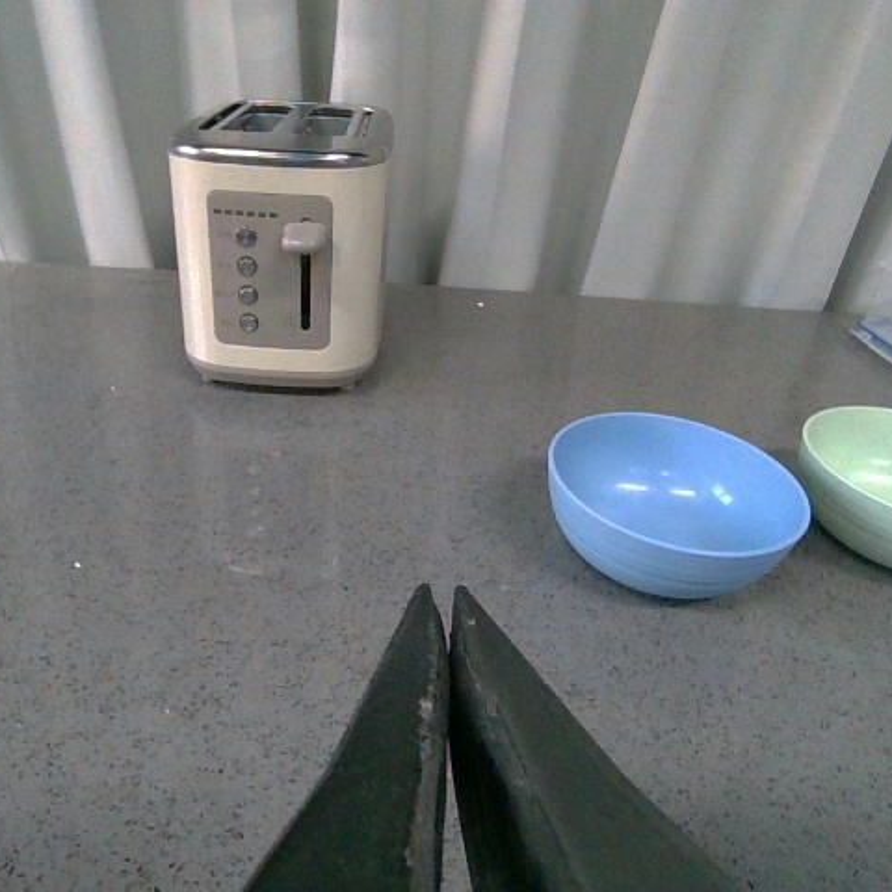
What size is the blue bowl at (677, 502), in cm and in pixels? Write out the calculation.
Physical span ≈ 12.7 cm
Edge pixels: (552, 506), (811, 506)
Apparent span = 811 - 552 = 259 px
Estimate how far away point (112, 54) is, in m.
0.694
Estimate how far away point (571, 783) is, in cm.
6.5
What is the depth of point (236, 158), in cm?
47.0
